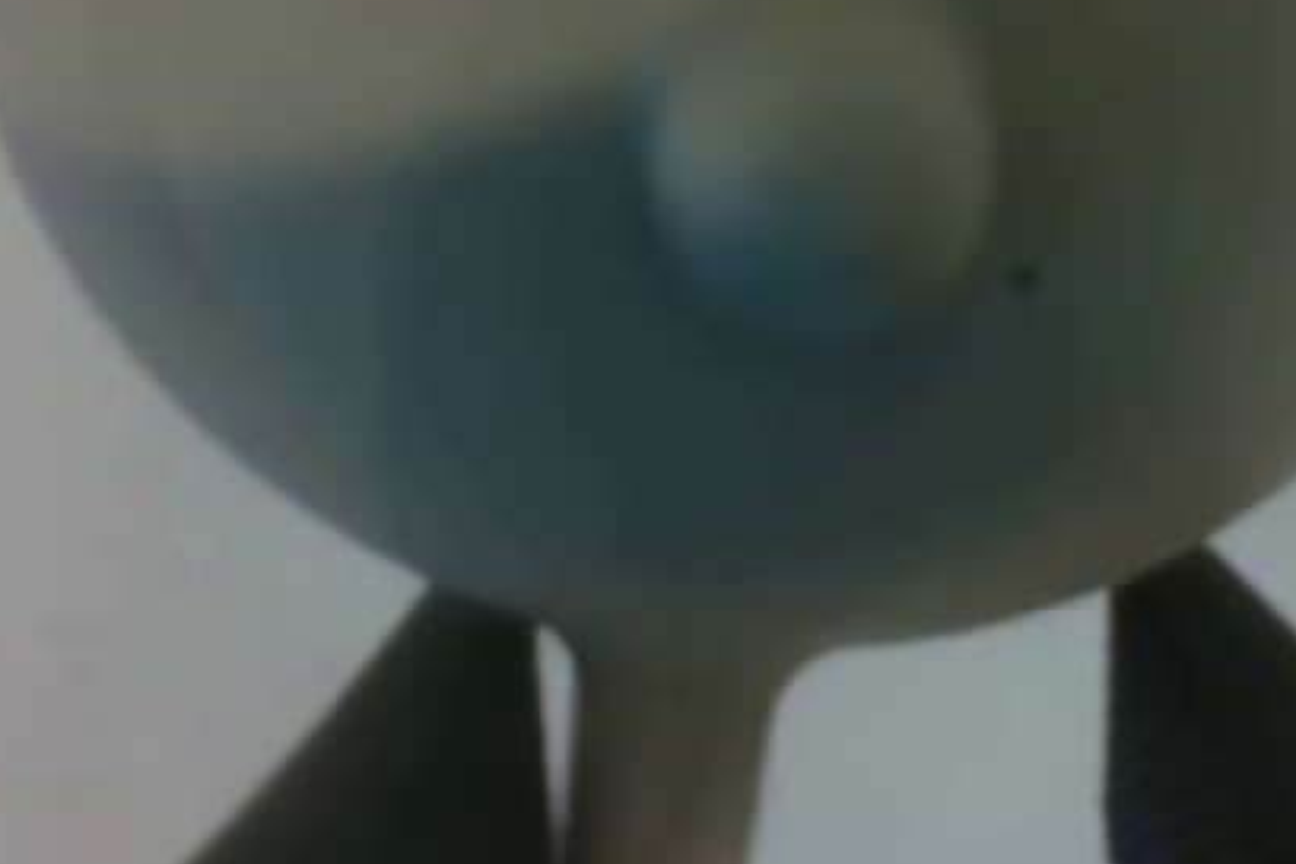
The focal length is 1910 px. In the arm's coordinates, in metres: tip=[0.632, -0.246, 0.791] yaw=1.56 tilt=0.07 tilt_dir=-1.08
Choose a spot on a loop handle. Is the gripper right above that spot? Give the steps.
Loop handle: pixel (665, 789)
Spot straight below the gripper: (822, 279)
Gap right in the image ≈ -0.008 m
Gap up in the image ≈ 0.002 m
Image right, in the arm's axes = (cos(yaw), sin(yaw)) = (cos(1.56), sin(1.56)) = (0.011, 1.000)
Image up, in the arm's axes = (-sin(yaw), cos(yaw)) = (-1.000, 0.011)
Move = gap right × image right + gap up × image up = -0.008 × (0.011, 1.000) + 0.002 × (-1.000, 0.011) = (-0.002, -0.008) m
Goal = tip + move = (0.632, -0.246) + (-0.002, -0.008) = (0.630, -0.254) m
Distance to move = √((-0.002)² + (-0.008)²) = 0.008 m
Lined up (within 0.02 m)? 0.008 < 0.02, so yes
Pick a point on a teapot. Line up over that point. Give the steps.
Teapot: pixel (744, 27)
Spot straight below the gripper: (822, 279)
Gap right in the image ≈ -0.003 m
Gap up in the image ≈ 0.049 m
Image right, in the arm's axes = (cos(yaw), sin(yaw)) = (cos(1.56), sin(1.56)) = (0.011, 1.000)
Image up, in the arm's axes = (-sin(yaw), cos(yaw)) = (-1.000, 0.011)
Move = gap right × image right + gap up × image up = -0.003 × (0.011, 1.000) + 0.049 × (-1.000, 0.011) = (-0.049, -0.002) m
Goal = tip + move = (0.632, -0.246) + (-0.049, -0.002) = (0.583, -0.248) m
Distance to move = √((-0.049)² + (-0.002)²) = 0.049 m
Lined up before moving (within 0.02 m)? 0.049 ≥ 0.02, so no
